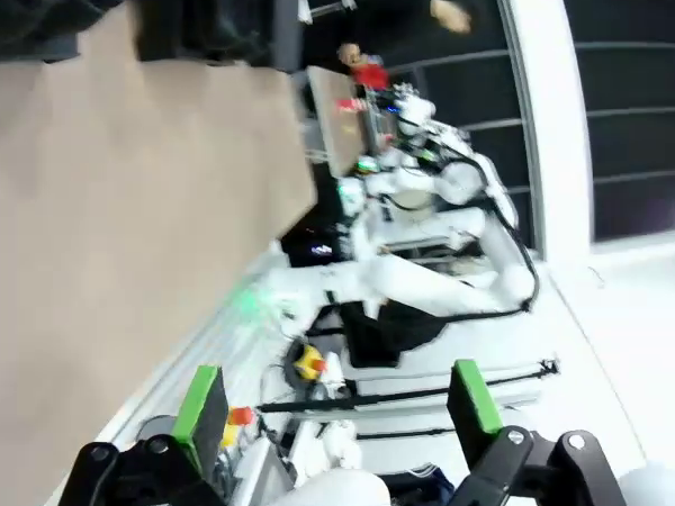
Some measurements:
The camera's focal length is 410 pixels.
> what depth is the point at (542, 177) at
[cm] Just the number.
423.3
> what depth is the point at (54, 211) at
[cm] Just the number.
35.0
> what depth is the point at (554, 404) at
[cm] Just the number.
275.0
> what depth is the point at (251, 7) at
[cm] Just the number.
51.8
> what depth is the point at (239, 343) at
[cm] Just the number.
93.7
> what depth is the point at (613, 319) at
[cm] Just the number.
338.2
